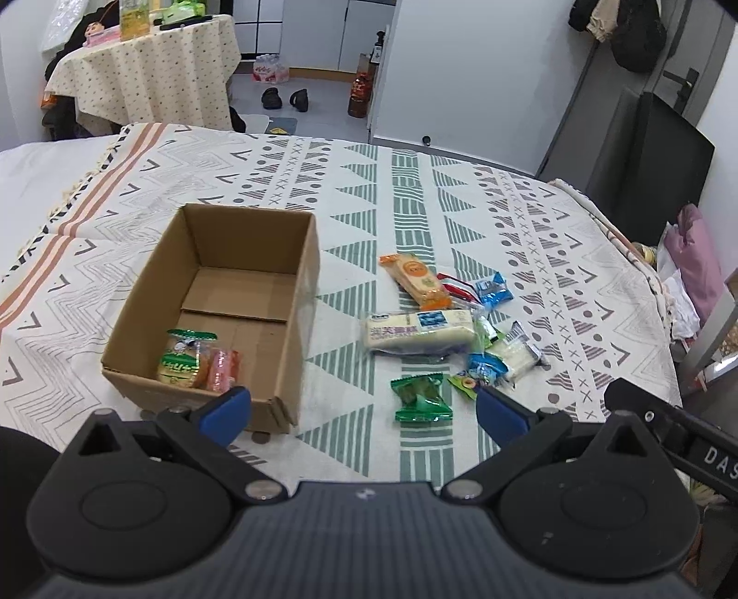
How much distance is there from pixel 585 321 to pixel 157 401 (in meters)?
0.56

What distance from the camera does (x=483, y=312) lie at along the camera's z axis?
0.40 meters

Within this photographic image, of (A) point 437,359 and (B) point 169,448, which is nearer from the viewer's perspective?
(B) point 169,448

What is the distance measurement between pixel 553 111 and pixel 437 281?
158.4 centimetres

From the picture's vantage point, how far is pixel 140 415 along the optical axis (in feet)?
0.90

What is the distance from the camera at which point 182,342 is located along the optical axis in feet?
1.01

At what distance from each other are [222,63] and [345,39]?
189.4 centimetres

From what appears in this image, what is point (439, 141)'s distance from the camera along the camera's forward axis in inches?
62.10

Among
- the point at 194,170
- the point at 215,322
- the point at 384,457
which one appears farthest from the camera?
the point at 194,170

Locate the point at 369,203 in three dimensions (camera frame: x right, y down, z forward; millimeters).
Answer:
(9, -170, 550)

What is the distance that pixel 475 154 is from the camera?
160.9 centimetres

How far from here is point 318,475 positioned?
0.923 feet

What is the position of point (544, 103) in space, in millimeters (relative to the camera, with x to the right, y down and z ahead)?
(894, -1009, 1313)

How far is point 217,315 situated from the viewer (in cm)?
35.8

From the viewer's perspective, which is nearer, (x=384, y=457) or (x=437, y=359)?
(x=384, y=457)

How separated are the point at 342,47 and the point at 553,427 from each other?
2877 mm

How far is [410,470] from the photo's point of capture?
0.30m

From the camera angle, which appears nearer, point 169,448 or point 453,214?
point 169,448

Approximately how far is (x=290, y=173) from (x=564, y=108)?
1.56 metres

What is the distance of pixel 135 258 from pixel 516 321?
1.712 feet

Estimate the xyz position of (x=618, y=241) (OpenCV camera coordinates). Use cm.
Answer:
(53.8, -13.8, 57.0)

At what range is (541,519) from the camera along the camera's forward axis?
0.152 ft

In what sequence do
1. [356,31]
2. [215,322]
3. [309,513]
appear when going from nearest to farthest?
[309,513] → [215,322] → [356,31]
